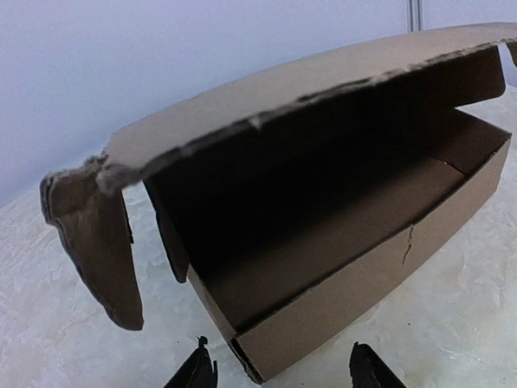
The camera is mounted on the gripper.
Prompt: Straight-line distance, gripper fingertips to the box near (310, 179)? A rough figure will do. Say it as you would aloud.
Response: twenty centimetres

